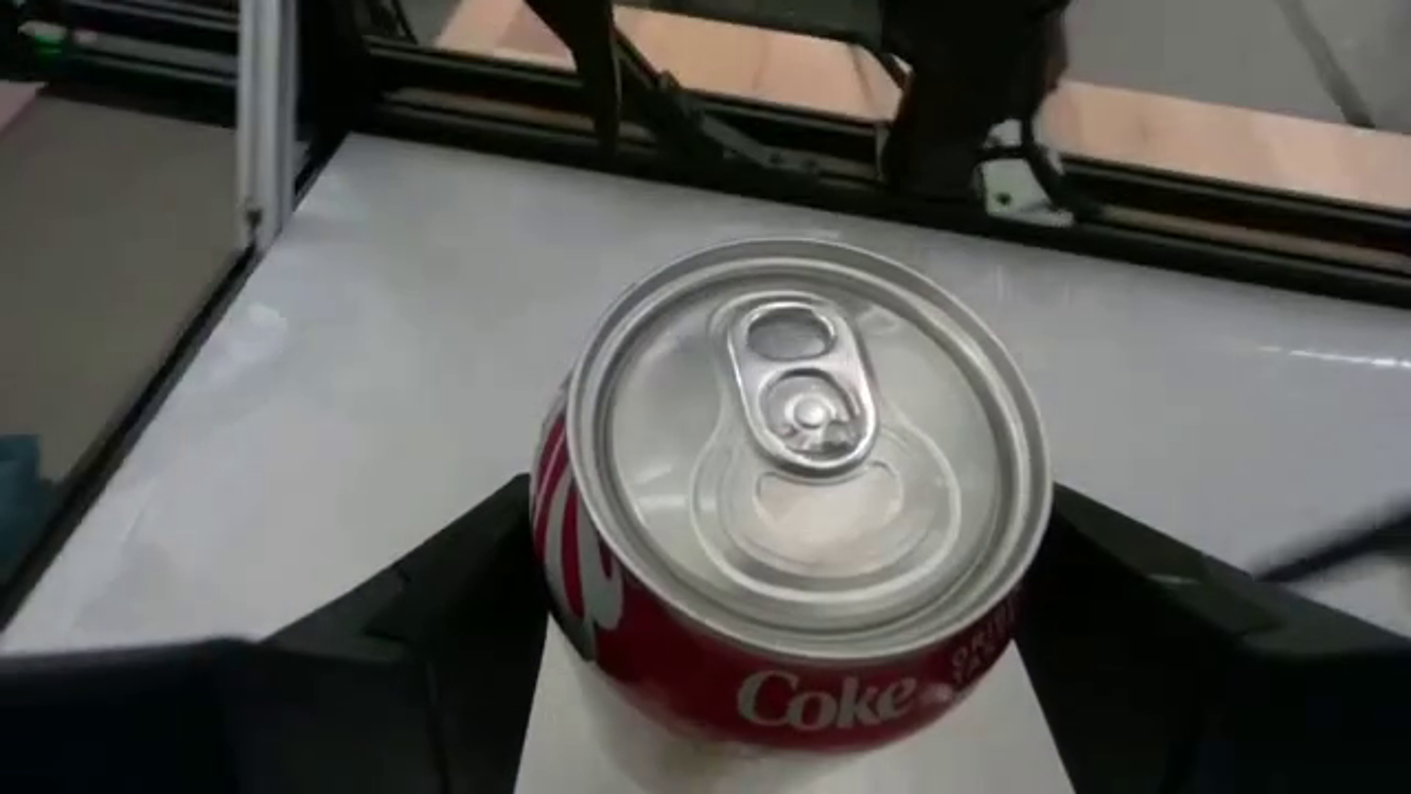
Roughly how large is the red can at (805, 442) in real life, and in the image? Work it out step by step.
Real span ≈ 6.6 cm
Edges: (714, 738), (864, 251)
Apparent span = √((864 − 714)² + (738 − 251)²) = 510 px
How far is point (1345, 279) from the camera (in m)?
0.45
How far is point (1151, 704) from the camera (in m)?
0.07
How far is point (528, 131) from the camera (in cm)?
46.4
